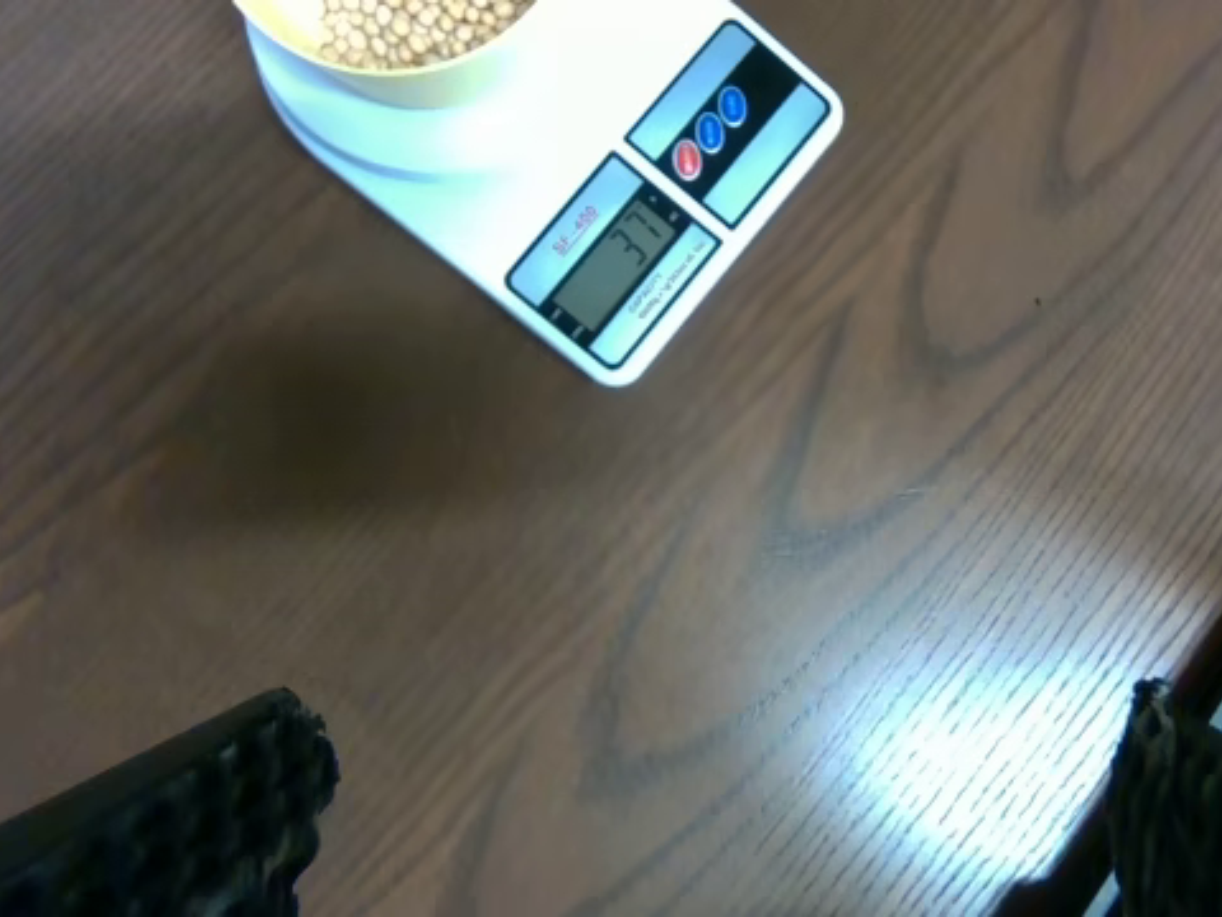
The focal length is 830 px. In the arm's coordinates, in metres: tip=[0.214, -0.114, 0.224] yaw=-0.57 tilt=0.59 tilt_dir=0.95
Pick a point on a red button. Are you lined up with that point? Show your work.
Red button: at (688, 156)
Going straight down, the gripper lands at: (703, 623)
Offset right in the image ≈ -0.009 m
Offset up in the image ≈ 0.182 m
Image right, in the arm's axes = (cos(yaw), sin(yaw)) = (cos(-0.57), sin(-0.57)) = (0.842, -0.540)
Image up, in the arm's axes = (-sin(yaw), cos(yaw)) = (0.540, 0.842)
Move = offset right · image right + offset up · image up = -0.009 · (0.842, -0.540) + 0.182 · (0.540, 0.842) = (0.091, 0.158) m
New position = tip + move = (0.214, -0.114) + (0.091, 0.158) = (0.305, 0.044) m
Length of the move = √(0.091² + 0.158²) = 0.182 m
Lined up (within 0.02 m)? 0.182 ≥ 0.02, so no
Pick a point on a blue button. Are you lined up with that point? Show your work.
Blue button: at (734, 103)
Going straight down, the gripper lands at: (703, 623)
Offset right in the image ≈ 0.010 m
Offset up in the image ≈ 0.205 m
Image right, in the arm's axes = (cos(yaw), sin(yaw)) = (cos(-0.57), sin(-0.57)) = (0.842, -0.540)
Image up, in the arm's axes = (-sin(yaw), cos(yaw)) = (0.540, 0.842)
Move = offset right · image right + offset up · image up = 0.010 · (0.842, -0.540) + 0.205 · (0.540, 0.842) = (0.119, 0.167) m
New position = tip + move = (0.214, -0.114) + (0.119, 0.167) = (0.333, 0.053) m
Length of the move = √(0.119² + 0.167²) = 0.205 m
Lined up (within 0.02 m)? 0.205 ≥ 0.02, so no
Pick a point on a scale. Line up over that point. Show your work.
Scale: at (594, 169)
Going straight down, the gripper lands at: (703, 623)
Offset right in the image ≈ -0.045 m
Offset up in the image ≈ 0.174 m
Image right, in the arm's axes = (cos(yaw), sin(yaw)) = (cos(-0.57), sin(-0.57)) = (0.842, -0.540)
Image up, in the arm's axes = (-sin(yaw), cos(yaw)) = (0.540, 0.842)
Move = offset right · image right + offset up · image up = -0.045 · (0.842, -0.540) + 0.174 · (0.540, 0.842) = (0.056, 0.171) m
New position = tip + move = (0.214, -0.114) + (0.056, 0.171) = (0.270, 0.057) m
Length of the move = √(0.056² + 0.171²) = 0.180 m
Lined up before the move (within 0.02 m)? 0.180 ≥ 0.02, so no
